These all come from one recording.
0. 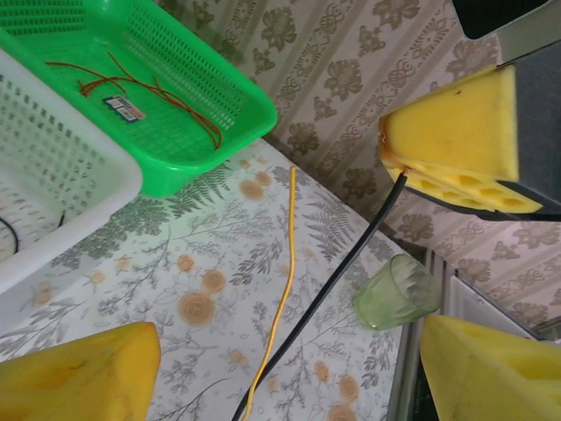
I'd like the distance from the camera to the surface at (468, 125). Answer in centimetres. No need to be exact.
10 cm from the camera.

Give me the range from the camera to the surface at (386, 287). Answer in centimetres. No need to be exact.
Looks like 42 cm.

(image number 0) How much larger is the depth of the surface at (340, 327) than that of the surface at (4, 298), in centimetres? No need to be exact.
I'd say 16 cm.

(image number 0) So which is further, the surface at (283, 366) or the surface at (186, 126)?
The surface at (186, 126), I'd say.

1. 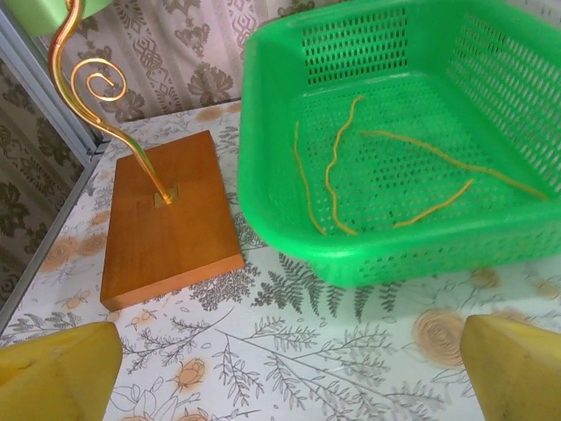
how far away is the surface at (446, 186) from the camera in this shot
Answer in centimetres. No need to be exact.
It's roughly 31 cm from the lens.

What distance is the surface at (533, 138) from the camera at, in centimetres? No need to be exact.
29 cm.

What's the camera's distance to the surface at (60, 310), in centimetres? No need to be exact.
The camera is 30 cm from the surface at (60, 310).

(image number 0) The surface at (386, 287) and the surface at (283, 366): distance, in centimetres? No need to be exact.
Close to 16 cm.

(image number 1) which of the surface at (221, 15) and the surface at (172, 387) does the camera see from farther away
The surface at (221, 15), it's more distant.

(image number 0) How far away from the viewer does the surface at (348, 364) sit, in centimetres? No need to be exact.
That's 42 cm.

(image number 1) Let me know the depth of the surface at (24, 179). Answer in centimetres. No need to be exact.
Somewhere near 43 cm.

